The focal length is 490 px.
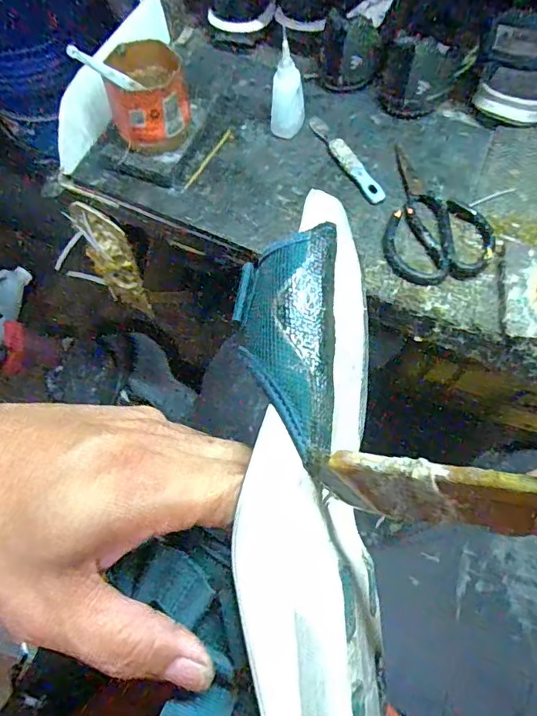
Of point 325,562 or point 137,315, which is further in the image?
point 137,315

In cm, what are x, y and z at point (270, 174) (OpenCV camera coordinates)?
(0.2, -20.1, 53.7)

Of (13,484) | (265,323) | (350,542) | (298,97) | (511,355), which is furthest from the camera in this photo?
(298,97)

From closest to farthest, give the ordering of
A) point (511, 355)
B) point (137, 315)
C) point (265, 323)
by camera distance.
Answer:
point (265, 323), point (511, 355), point (137, 315)

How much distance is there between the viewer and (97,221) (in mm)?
579

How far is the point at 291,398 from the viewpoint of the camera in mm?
177

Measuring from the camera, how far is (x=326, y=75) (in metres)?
0.562

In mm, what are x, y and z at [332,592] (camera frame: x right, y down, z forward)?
(22, 80, 167)

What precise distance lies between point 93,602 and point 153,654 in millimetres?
27

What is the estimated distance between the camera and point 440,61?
0.535 meters

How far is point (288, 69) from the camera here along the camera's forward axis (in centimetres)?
50.2

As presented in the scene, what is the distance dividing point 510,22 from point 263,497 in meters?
0.570

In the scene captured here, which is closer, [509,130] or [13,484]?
[13,484]

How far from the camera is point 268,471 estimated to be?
17.4 cm

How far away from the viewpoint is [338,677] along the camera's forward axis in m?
0.156

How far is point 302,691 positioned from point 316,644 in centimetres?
1.5

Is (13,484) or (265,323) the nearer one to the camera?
(13,484)

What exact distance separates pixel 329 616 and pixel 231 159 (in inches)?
19.42

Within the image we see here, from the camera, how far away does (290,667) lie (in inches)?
6.29

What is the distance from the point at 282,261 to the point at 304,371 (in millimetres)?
47

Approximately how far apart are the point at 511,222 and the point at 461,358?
0.149 metres

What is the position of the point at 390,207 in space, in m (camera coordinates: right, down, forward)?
(0.127, -0.156, 0.507)

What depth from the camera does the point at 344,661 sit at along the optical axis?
0.523 ft
